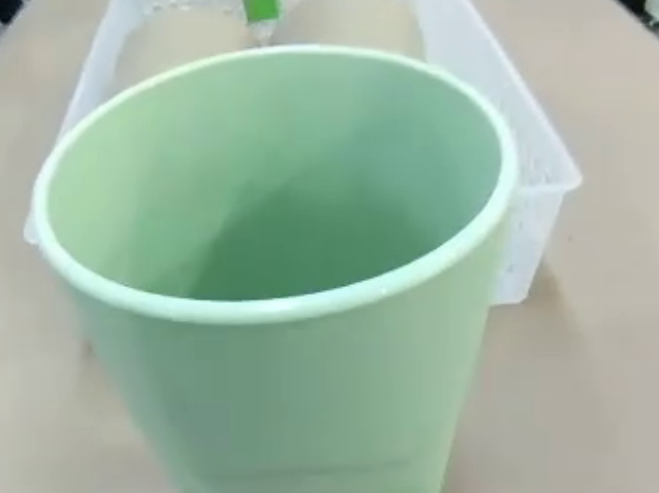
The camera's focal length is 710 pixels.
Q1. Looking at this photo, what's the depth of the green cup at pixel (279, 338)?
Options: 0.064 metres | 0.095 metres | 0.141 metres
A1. 0.095 metres

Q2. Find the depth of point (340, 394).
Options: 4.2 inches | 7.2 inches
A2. 4.2 inches

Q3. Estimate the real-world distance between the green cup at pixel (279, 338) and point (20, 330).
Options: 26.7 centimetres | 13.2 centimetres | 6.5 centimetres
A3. 26.7 centimetres

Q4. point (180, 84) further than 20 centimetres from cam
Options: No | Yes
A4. No

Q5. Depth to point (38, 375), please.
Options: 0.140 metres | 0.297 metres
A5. 0.297 metres

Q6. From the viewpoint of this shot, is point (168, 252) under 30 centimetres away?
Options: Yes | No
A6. Yes

